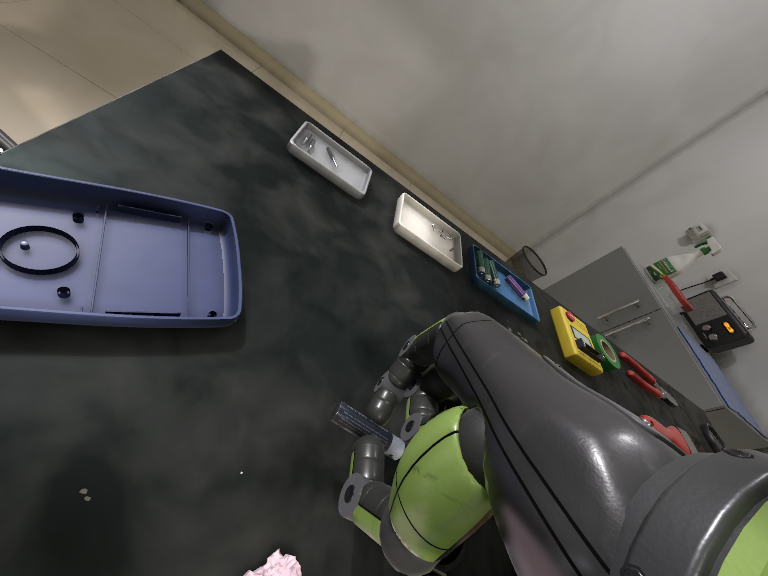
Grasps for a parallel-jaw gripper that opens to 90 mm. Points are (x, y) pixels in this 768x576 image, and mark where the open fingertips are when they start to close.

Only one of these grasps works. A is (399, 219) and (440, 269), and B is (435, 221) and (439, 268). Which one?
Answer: B

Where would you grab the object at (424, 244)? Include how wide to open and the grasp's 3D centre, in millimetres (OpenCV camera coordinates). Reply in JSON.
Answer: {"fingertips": [[422, 229], [462, 274]], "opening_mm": 75, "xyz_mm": [73, -45, 394]}

